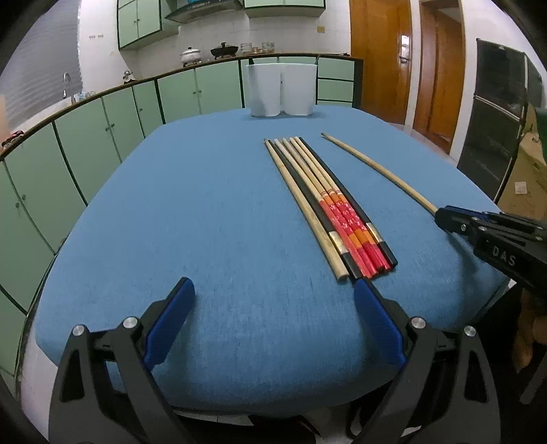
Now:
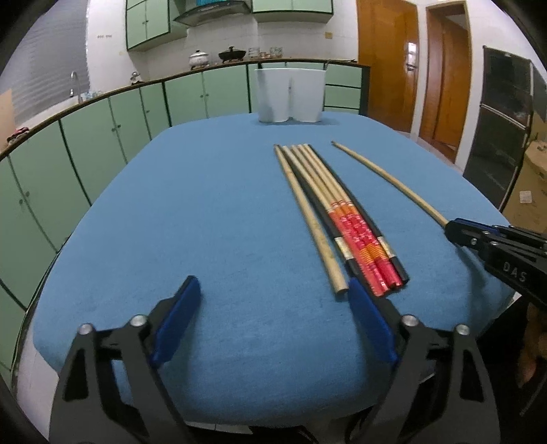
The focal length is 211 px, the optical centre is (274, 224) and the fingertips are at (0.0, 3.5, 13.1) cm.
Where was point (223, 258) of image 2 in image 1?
[217, 253]
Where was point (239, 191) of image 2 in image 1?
[231, 185]
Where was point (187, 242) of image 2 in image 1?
[181, 238]
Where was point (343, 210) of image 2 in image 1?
[332, 198]
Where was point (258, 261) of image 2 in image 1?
[253, 255]
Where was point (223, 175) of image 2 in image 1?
[215, 169]
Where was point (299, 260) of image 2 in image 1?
[295, 251]
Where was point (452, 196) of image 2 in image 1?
[441, 185]
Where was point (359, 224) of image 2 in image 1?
[347, 211]
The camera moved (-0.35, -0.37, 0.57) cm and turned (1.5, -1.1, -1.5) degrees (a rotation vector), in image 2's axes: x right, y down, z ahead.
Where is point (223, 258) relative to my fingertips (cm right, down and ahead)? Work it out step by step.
Match in image 1: (217, 253)
Lens distortion: small
With the camera's turn undone = (217, 253) rotated by (-1.5, 1.1, 1.5) degrees = (220, 257)
Disparity in x = 220 - 223 = -3 px, too small to triangulate
Depth by eye ≈ 14.3 cm
Right of the camera ≈ -3.6 cm
Down from the camera ≈ 2.4 cm
From the fingertips = (right, down, depth) - fingertips = (-3.6, 2.4, 14.3) - (0.0, 3.5, 13.1) = (-3.6, -1.1, 1.2) cm
If I closed now, would that point be between the fingertips? no
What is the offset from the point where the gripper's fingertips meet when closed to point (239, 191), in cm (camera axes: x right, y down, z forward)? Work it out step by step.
Match in image 1: (231, 185)
Lens distortion: small
With the camera's turn undone = (231, 185) rotated by (-1.5, 1.1, 1.5) degrees = (236, 190)
Disparity in x = 236 - 239 = -3 px, too small to triangulate
Depth by eye ≈ 20.8 cm
Right of the camera ≈ -3.6 cm
Down from the camera ≈ -3.3 cm
From the fingertips = (right, down, depth) - fingertips = (-3.6, -3.3, 20.8) - (0.0, 3.5, 13.1) = (-3.6, -6.8, 7.7) cm
If I closed now, would that point be between the fingertips? no
